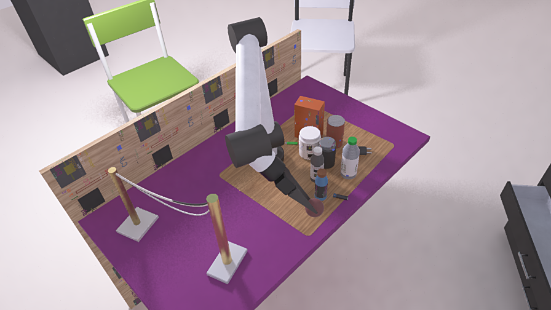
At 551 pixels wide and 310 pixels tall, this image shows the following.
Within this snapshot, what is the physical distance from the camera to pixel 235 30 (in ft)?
4.079

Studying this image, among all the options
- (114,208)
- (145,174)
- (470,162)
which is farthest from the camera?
(470,162)

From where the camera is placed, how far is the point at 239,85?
116.5cm

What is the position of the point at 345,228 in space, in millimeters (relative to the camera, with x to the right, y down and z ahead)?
(377, 397, 2195)

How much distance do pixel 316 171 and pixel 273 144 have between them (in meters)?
0.180

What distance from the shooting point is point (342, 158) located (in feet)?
4.656

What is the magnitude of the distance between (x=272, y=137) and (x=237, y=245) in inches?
15.62

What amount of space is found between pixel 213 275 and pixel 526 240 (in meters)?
1.322

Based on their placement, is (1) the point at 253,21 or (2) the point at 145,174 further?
(2) the point at 145,174

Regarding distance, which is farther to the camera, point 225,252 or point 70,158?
point 70,158

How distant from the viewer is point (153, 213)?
137.5 cm

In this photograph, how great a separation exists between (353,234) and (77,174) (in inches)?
54.94

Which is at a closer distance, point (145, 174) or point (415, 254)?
point (145, 174)

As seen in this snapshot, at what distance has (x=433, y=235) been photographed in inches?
84.19

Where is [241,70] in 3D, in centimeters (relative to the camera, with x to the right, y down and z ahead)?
(-10.0, -24.7, 118.9)

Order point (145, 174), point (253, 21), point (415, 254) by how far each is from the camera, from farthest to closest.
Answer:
point (415, 254) > point (145, 174) > point (253, 21)

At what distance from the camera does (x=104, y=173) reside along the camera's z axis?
1.428 meters

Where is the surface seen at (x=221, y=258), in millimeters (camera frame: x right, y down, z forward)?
(-160, 306, 1209)

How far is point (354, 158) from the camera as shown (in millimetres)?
1390

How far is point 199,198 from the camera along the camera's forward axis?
143.3 centimetres

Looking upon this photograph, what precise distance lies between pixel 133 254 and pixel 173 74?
1483mm

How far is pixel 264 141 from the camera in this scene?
3.496ft

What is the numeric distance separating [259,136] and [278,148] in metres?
0.482
